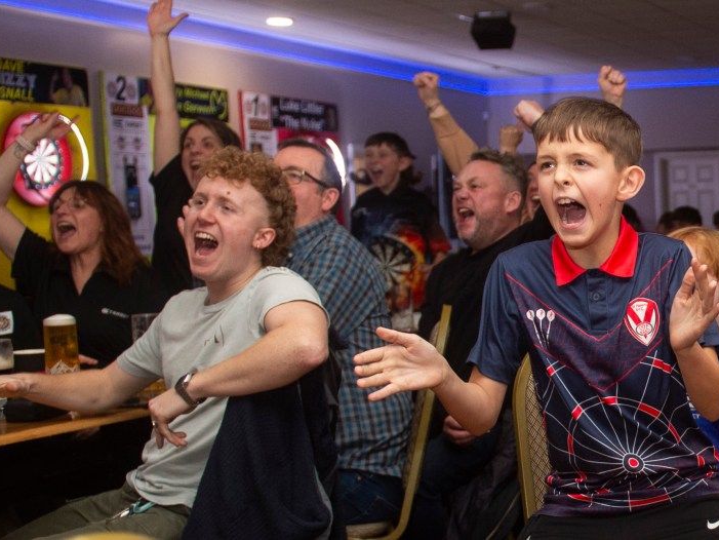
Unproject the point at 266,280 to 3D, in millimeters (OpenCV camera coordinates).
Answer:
(-238, 27, 2730)

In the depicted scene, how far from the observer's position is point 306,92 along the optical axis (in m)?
9.02

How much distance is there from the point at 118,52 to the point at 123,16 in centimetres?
25

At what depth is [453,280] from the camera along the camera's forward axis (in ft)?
13.4

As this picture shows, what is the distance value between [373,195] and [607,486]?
17.8 feet

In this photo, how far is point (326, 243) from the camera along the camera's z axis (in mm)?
3317

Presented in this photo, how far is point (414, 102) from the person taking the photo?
10588 mm

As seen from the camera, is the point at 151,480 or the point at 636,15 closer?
the point at 151,480

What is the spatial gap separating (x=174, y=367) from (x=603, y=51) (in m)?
7.55

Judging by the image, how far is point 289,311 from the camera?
258cm

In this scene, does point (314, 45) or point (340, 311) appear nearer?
point (340, 311)

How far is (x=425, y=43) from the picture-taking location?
29.8 ft

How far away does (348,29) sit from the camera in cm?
832

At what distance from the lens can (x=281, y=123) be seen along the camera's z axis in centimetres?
862

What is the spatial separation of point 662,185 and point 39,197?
7.70m

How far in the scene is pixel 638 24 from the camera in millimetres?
8088

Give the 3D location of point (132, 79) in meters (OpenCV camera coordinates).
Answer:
(-1.51, -1.27, 7.18)

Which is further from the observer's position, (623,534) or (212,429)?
(212,429)

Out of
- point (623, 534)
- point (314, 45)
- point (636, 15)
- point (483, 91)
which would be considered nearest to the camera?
point (623, 534)

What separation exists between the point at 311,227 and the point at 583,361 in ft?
4.65

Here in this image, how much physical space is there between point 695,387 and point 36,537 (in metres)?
1.72

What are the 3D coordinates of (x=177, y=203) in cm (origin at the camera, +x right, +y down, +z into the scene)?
(-84, -31, 498)

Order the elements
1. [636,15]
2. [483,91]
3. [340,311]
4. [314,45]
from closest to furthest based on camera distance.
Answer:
[340,311]
[636,15]
[314,45]
[483,91]
